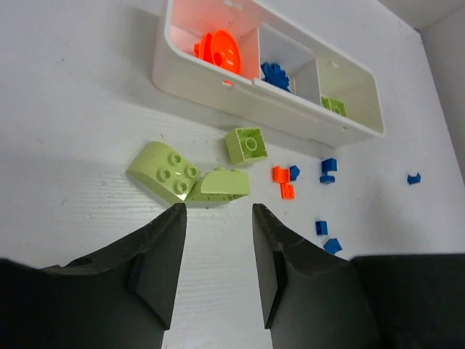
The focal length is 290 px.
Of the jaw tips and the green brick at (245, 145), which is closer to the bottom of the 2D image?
The jaw tips.
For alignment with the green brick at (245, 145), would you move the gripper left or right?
Right.
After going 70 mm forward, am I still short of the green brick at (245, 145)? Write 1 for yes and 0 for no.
1
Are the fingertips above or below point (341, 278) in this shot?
Above.
